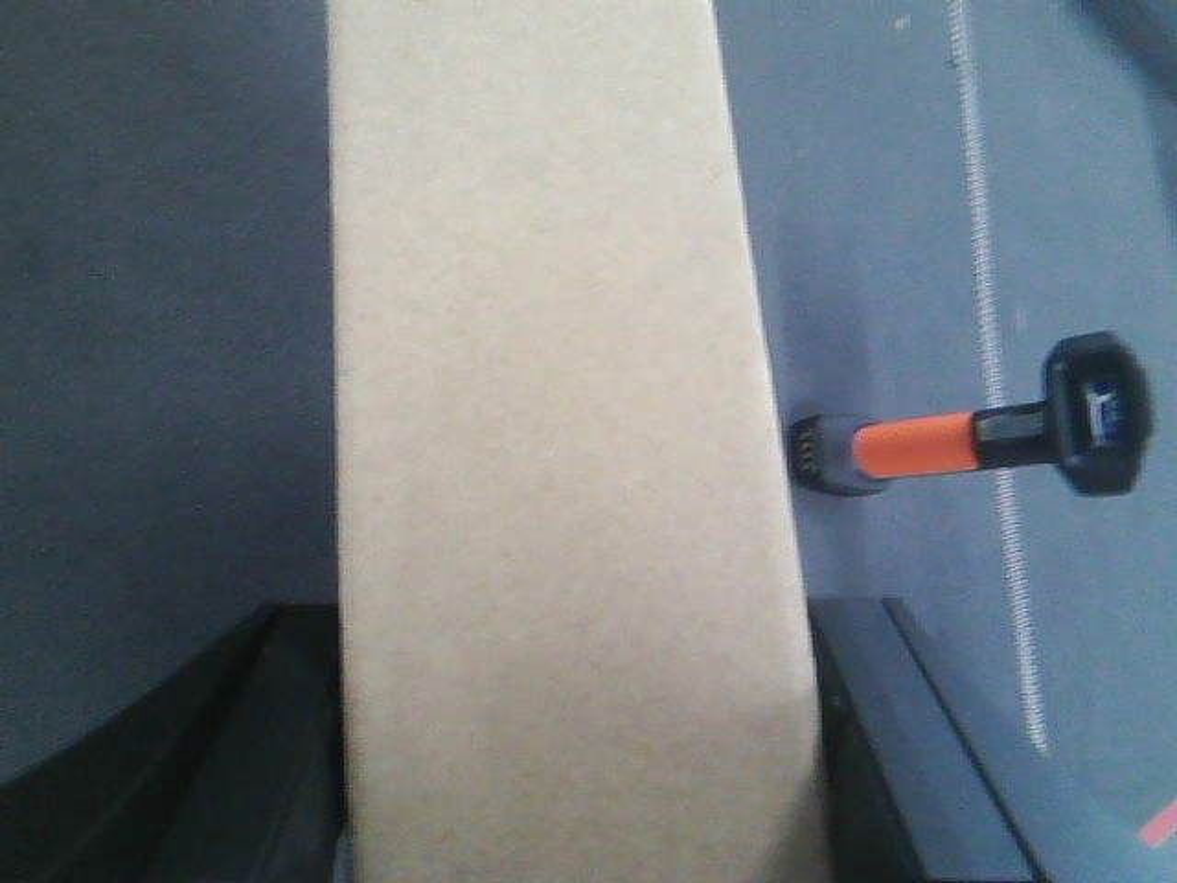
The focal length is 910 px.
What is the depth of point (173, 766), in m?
0.07
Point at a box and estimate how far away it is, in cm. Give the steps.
Pixel: (554, 462)
Edge pixels: (339, 451), (778, 432)
Size in the image = √((778 − 339)² + (451 − 432)²) = 439 px
Real size ≈ 4.3 cm
Depth = focal length × real size / size in the image = 910 × 4.3 / 439 = 8.9 cm
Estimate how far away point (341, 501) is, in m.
0.09
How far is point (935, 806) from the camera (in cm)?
6.5
